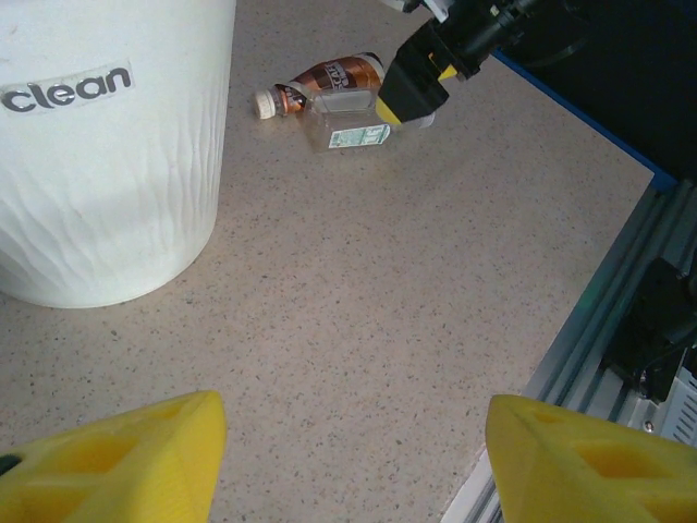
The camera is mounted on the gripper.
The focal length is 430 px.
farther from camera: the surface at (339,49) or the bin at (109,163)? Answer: The surface at (339,49) is deeper.
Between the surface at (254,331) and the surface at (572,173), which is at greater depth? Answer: The surface at (572,173), by depth.
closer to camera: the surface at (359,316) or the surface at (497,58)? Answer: The surface at (359,316) sits closer.
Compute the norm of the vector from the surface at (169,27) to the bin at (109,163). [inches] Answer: Approximately 3.2in.
